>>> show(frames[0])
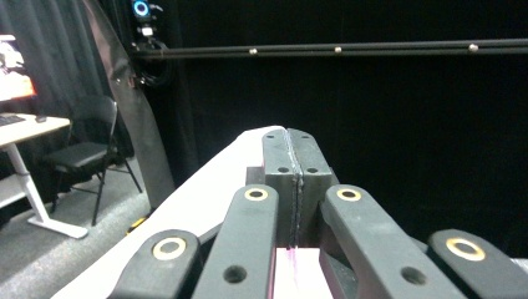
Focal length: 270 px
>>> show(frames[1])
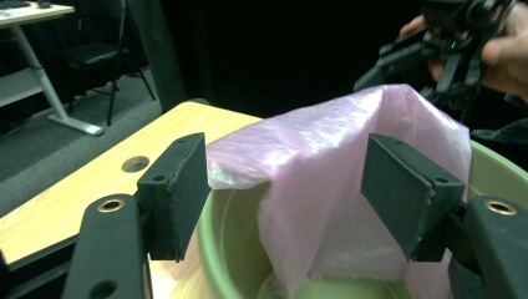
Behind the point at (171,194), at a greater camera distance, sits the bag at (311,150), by 4.3 in.
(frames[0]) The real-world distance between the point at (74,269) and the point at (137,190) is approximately 31.7 in.
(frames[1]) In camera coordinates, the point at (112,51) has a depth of 71.2 in.
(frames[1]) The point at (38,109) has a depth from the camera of 78.7 in.
